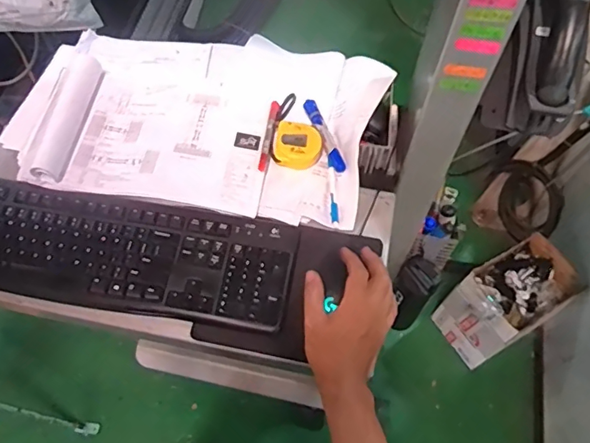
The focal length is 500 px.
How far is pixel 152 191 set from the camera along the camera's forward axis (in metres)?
0.681

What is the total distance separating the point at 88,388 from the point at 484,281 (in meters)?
1.305

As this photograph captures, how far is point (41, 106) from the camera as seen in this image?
794 millimetres

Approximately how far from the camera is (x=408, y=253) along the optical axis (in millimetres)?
899

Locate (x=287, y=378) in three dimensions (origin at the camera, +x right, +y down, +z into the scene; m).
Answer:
(-0.025, 0.496, 1.588)

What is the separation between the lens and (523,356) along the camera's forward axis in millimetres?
1606

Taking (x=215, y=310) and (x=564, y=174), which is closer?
(x=215, y=310)

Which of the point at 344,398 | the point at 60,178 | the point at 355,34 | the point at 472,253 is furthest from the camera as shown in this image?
the point at 355,34

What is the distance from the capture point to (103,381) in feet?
5.356

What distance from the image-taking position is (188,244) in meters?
0.657

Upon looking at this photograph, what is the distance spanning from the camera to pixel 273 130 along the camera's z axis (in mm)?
738

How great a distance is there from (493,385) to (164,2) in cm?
195.6

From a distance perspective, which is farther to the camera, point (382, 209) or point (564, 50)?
point (382, 209)

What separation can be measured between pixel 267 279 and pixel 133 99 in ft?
1.187

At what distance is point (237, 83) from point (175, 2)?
1.768 meters

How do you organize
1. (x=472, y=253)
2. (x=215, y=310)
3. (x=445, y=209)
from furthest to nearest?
(x=472, y=253), (x=445, y=209), (x=215, y=310)

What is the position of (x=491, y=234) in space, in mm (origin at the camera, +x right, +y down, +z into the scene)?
(747, 51, 1941)

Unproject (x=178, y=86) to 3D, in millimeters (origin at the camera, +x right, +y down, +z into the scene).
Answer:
(-182, -211, 777)

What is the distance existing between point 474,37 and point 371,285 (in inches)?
11.44

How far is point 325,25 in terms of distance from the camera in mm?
2642

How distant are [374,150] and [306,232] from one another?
0.152 meters

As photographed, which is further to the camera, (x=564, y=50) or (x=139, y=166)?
(x=139, y=166)

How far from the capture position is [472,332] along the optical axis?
1.541m
